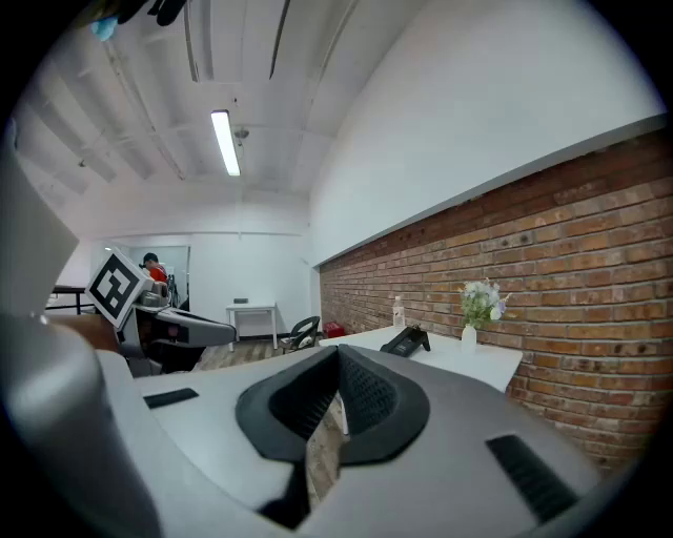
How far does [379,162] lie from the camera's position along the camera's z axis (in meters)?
1.067

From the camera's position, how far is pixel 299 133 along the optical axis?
1871 mm

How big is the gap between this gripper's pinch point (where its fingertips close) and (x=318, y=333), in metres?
3.199

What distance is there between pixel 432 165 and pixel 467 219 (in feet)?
1.056

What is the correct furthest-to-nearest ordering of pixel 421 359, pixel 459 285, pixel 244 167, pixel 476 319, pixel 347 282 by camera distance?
pixel 244 167 > pixel 347 282 > pixel 459 285 > pixel 421 359 > pixel 476 319

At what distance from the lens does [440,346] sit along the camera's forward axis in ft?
2.128

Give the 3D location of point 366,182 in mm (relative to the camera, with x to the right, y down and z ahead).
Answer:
(244, -730, 1252)

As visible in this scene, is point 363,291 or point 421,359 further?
point 363,291

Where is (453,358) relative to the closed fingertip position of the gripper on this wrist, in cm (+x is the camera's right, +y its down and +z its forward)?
(47.7, 31.8, 40.1)

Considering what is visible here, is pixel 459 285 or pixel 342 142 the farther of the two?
pixel 342 142

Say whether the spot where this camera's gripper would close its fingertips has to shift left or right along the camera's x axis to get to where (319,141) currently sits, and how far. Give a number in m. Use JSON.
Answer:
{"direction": "left", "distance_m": 0.277}

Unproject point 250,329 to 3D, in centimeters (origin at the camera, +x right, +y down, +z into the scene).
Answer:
(-167.5, 119.3, 272.0)

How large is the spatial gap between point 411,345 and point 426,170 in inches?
33.61

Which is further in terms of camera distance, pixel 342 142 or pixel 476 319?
pixel 342 142

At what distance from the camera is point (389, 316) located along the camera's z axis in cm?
120.9

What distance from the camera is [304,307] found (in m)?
3.125

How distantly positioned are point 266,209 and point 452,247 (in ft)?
11.244

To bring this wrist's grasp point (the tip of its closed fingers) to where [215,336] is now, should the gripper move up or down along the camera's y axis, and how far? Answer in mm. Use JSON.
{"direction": "down", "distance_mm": 28}

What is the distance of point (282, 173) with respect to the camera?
107.86 inches

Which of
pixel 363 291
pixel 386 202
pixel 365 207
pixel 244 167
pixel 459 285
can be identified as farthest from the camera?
pixel 244 167

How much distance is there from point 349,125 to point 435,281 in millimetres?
1928

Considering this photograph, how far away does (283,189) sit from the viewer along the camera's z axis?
127.83 inches

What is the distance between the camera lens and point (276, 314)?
9.606ft

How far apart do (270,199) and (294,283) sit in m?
1.935

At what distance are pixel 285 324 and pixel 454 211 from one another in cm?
313.4

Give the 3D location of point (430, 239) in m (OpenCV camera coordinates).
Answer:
(0.554, -0.171, 0.864)

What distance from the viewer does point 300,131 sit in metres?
1.776
